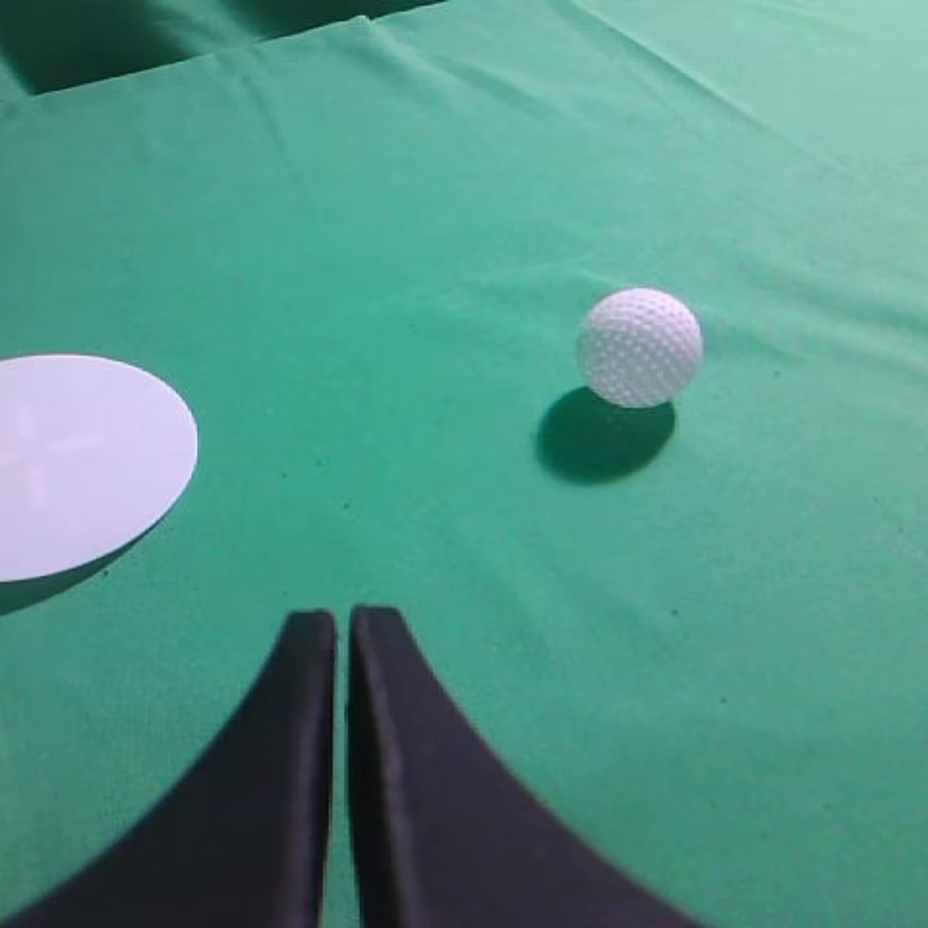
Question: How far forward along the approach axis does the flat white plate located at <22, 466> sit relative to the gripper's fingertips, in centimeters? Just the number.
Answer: 21.7

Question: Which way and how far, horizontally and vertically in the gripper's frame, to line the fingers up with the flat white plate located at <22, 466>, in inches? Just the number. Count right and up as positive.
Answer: [-4.5, -2.5]

